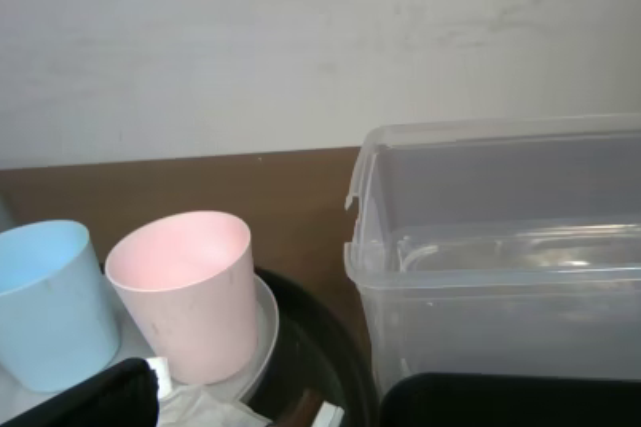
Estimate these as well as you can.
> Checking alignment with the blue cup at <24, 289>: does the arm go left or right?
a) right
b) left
b
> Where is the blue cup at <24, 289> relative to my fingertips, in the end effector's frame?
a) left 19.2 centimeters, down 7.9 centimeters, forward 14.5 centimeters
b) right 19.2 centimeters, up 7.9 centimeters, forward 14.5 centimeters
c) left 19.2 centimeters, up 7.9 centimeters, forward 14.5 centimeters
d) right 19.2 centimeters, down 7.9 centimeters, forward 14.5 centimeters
a
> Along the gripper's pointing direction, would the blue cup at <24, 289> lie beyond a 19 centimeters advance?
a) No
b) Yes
a
